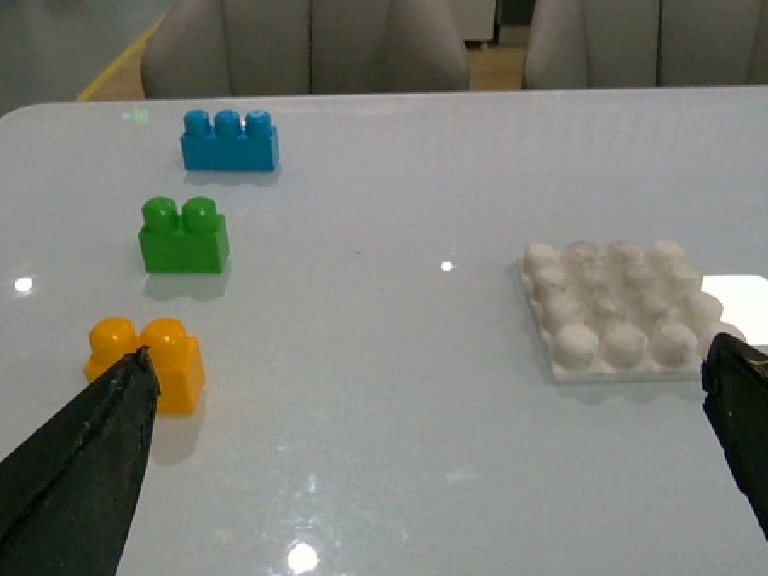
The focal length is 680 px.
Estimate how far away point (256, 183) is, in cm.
69.7
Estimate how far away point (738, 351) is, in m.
0.093
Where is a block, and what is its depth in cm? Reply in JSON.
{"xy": [230, 145], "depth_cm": 70.6}
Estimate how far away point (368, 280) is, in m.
0.551
